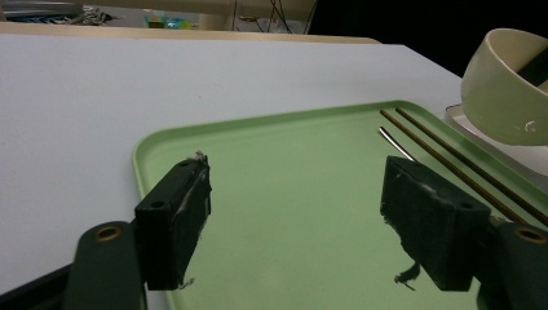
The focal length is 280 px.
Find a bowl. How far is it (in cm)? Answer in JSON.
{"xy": [504, 83], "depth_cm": 22.8}
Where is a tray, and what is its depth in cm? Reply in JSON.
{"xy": [299, 249], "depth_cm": 19.5}
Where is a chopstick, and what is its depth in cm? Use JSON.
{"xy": [423, 145], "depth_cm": 33.2}
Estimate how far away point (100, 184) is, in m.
0.205
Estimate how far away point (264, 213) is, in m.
0.211
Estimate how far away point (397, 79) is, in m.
0.496
